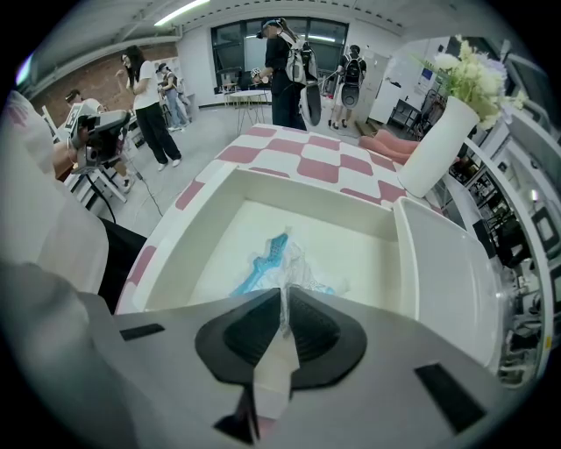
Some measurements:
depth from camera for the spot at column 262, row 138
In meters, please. 0.314 metres.
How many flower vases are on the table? There is one vase on the table.
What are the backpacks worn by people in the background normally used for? They are normally used for carrying belongings on the back.
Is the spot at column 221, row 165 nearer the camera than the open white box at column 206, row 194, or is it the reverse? The open white box at column 206, row 194.
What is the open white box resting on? It is resting on a table with a checkered covering.
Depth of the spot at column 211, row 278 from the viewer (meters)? 0.136 metres.
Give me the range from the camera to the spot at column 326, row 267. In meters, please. 0.145 metres.
